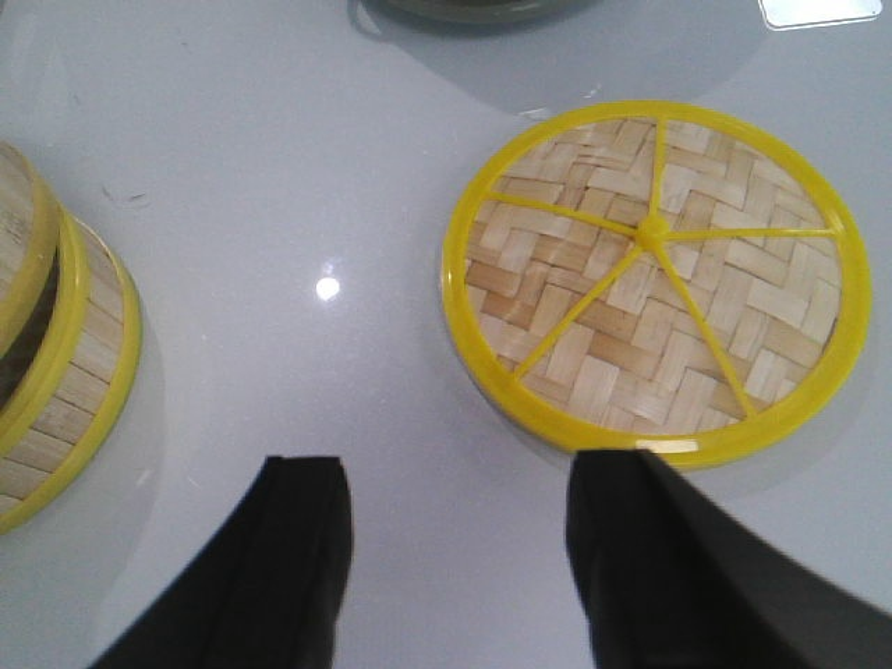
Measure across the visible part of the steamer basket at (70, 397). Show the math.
Physical size ≈ 15.3 cm
Opposite edges: (27, 518), (111, 252)
Size in pixels = √((111 - 27)² + (518 - 252)²) = 279 px
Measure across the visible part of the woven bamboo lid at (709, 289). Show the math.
Physical size ≈ 21.7 cm
Opposite edges: (445, 251), (867, 312)
Size in pixels = √((867 - 445)² + (312 - 251)²) = 426 px
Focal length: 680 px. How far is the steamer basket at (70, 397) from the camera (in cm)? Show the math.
Distance from the camera = focal length · physical size / size in pixels = 680 · 15.3 / 279 = 37.3 cm
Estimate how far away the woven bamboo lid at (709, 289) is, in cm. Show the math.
Distance from the camera = focal length · physical size / size in pixels = 680 · 21.7 / 426 = 34.6 cm
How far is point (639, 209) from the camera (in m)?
0.363
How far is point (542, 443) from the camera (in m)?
0.357
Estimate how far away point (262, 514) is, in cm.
9.1
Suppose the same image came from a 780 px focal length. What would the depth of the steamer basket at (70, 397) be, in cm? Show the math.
Distance from the camera = focal length · physical size / size in pixels = 780 · 15.3 / 279 = 42.8 cm
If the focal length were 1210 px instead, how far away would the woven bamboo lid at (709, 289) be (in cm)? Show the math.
Distance from the camera = focal length · physical size / size in pixels = 1210 · 21.7 / 426 = 61.6 cm
